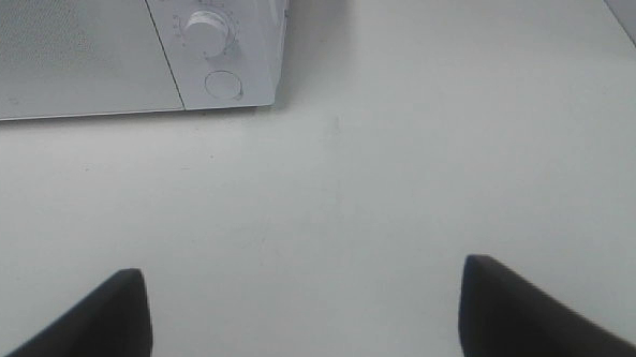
how far should the hand go to the side and up or down to be in front of the microwave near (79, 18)
I need it in m. Answer in JSON. Count right and down as positive.
Answer:
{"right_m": -0.175, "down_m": -0.020}
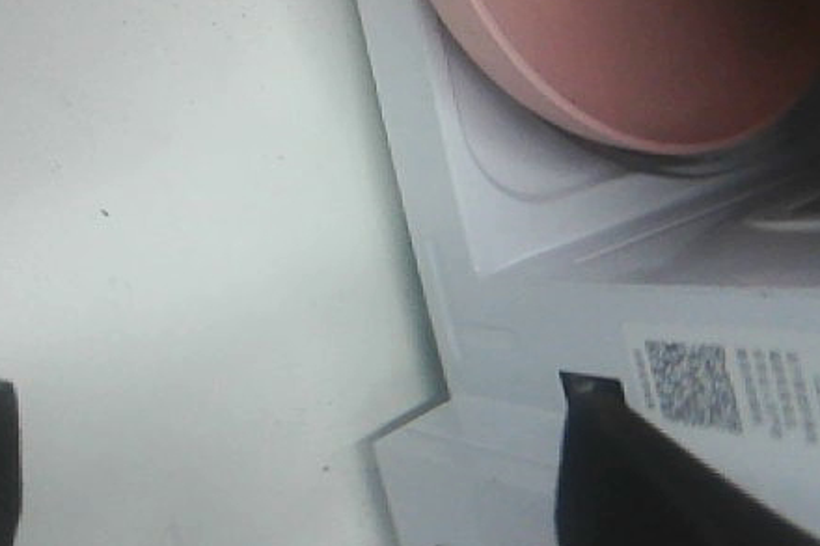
how far should the hand go to the side and up or down to be in front of the pink plate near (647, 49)
I need it in m. Answer in JSON. Count right and down as positive.
Answer:
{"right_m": 0.109, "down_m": -0.016}
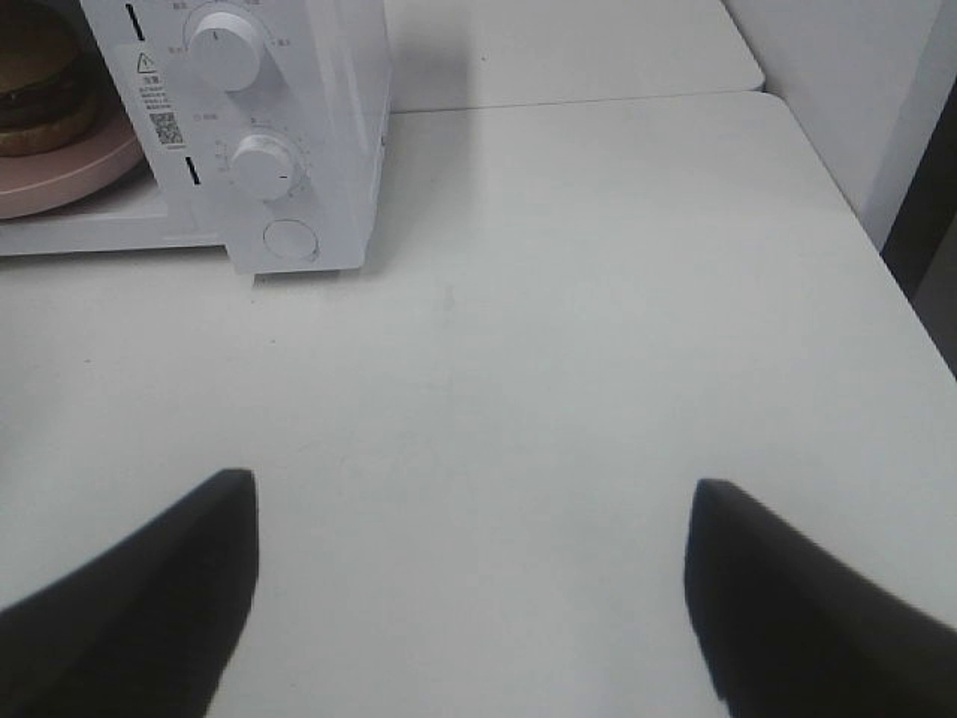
how far should the hand go to the side and up or down to be in front of the sticker
I need it in m. Answer in JSON. Positive means right and down.
Answer:
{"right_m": -0.179, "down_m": -0.064}
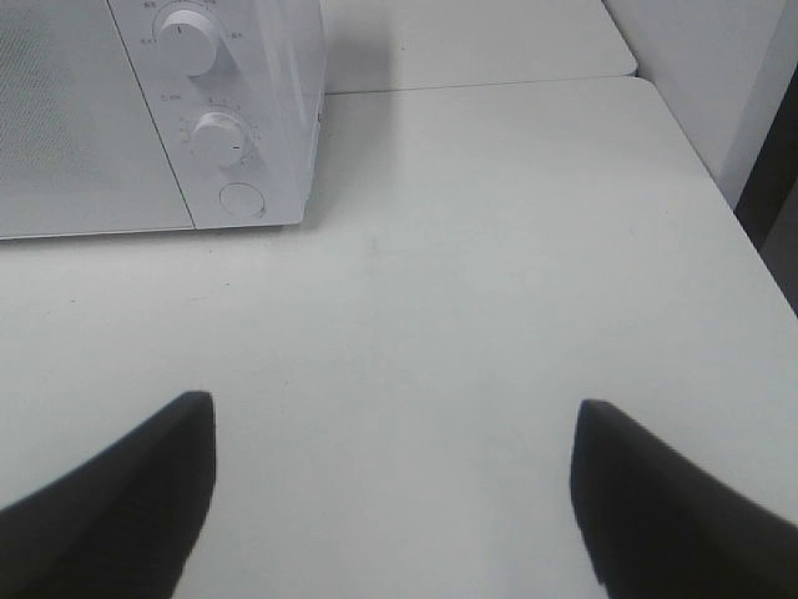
how far should the hand go to the side and up or down to be in front of the microwave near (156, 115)
I need it in m. Answer in JSON. Positive means right and down.
Answer:
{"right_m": -0.166, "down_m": -0.020}
